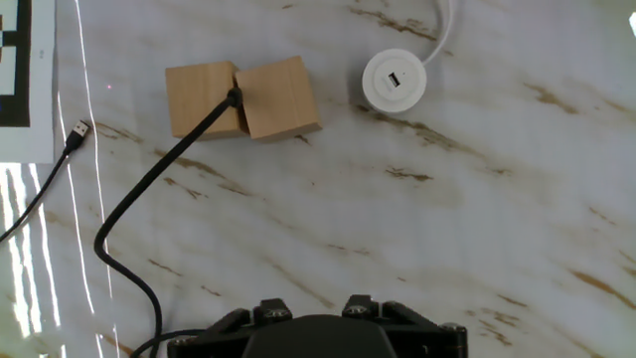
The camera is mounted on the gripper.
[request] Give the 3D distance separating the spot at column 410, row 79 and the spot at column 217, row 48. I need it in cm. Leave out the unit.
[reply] 19.6
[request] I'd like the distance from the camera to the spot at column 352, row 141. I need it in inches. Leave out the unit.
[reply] 17.5
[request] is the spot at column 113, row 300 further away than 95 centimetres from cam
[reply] no
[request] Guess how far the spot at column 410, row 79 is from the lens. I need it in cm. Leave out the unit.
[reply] 41.9
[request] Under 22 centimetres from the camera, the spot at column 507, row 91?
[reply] no
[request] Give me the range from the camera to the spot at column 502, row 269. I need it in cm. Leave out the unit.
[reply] 43.4
